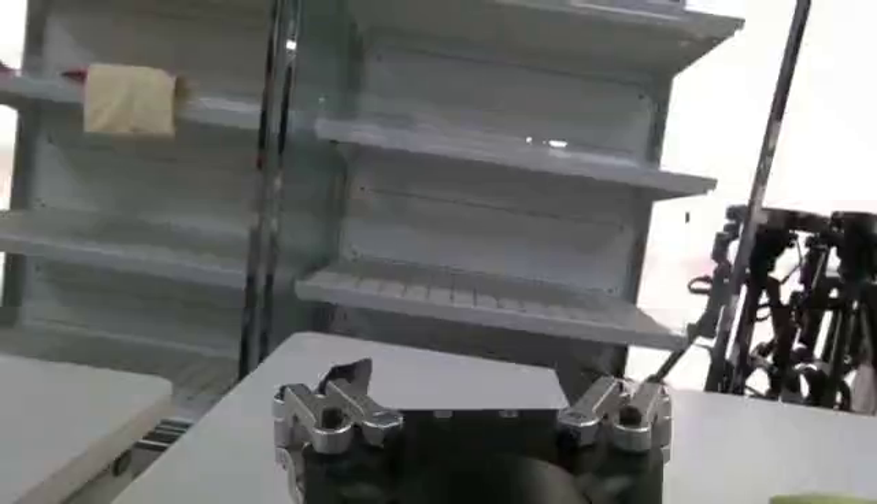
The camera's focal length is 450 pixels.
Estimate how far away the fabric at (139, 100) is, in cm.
94.6
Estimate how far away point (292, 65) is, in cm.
86.9
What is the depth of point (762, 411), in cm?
51.4
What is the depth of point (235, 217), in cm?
131.8
